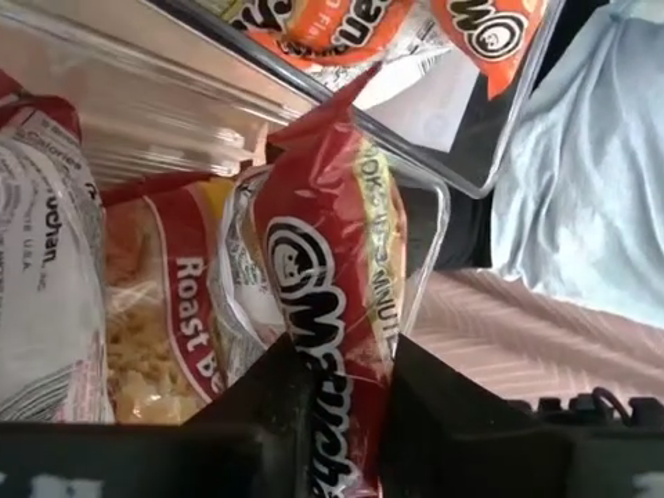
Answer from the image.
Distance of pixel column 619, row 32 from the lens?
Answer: Roughly 582 millimetres
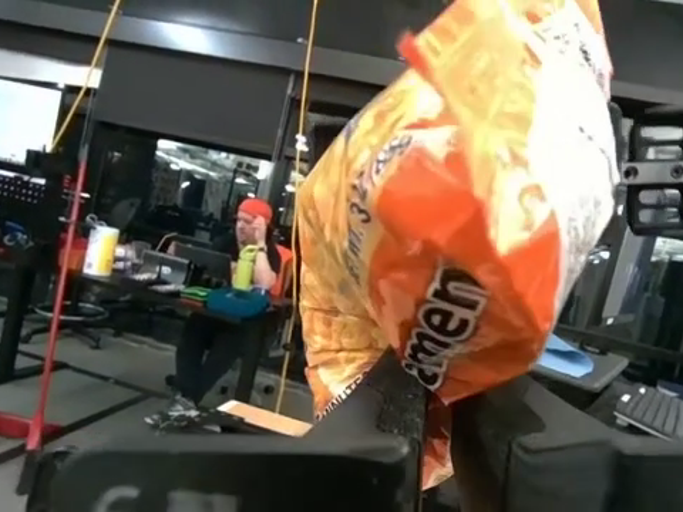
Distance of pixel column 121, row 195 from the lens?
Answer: Roughly 3666 millimetres
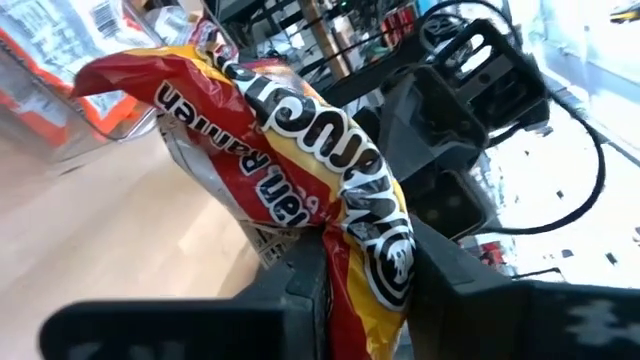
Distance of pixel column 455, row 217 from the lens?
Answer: Roughly 227 millimetres
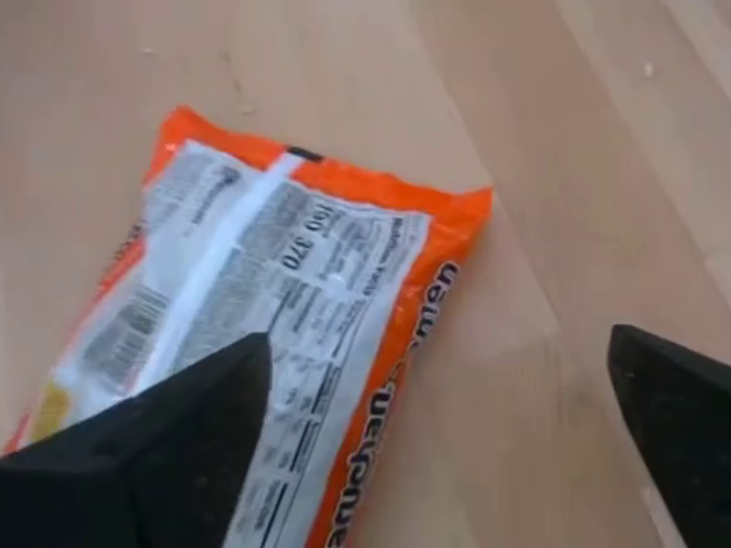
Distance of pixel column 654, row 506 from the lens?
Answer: Roughly 136 millimetres
